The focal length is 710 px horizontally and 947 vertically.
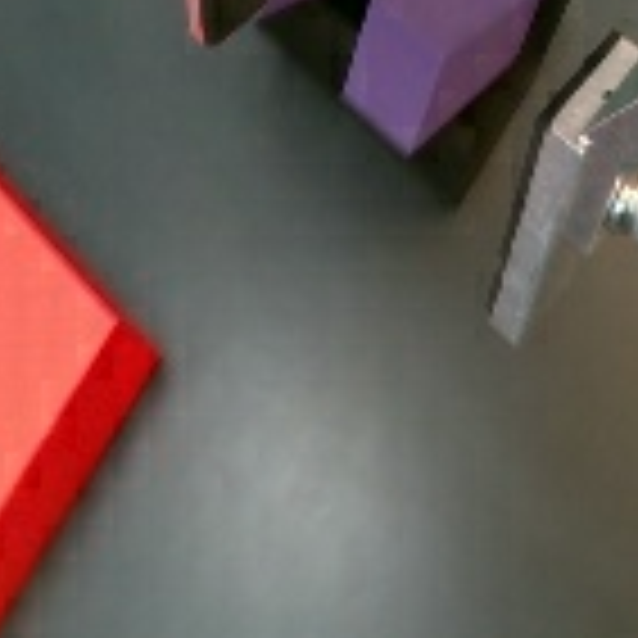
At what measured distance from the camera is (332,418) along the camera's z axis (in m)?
0.30

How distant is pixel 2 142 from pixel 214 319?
13.1 centimetres

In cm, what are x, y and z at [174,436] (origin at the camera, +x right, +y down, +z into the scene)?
(-6.2, 3.8, 30.7)

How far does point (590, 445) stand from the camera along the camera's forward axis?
284mm

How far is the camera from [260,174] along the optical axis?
324 millimetres

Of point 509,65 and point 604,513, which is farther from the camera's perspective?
point 509,65

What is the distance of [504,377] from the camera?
29.4 cm

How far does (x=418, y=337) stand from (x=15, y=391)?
0.16m

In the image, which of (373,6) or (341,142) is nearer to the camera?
(373,6)

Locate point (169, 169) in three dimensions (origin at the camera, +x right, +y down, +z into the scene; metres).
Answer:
(-0.070, -0.053, 0.330)

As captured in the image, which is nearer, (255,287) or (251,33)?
(255,287)

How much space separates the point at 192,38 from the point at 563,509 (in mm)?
232

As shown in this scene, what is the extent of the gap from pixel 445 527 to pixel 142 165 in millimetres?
184

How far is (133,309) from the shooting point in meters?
0.32

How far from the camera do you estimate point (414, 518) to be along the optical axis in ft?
0.95

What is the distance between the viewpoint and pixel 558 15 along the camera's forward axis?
11.61 inches

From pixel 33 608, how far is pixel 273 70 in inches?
8.19

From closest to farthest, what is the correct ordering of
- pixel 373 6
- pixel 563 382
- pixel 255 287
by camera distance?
pixel 373 6 < pixel 563 382 < pixel 255 287

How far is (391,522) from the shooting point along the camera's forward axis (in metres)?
0.29

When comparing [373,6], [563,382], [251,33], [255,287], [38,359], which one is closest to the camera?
[373,6]

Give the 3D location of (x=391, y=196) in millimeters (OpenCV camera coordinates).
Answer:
(32, -41, 314)

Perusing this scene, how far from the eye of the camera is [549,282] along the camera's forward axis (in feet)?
0.42

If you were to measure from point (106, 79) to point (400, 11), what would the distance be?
0.18 metres
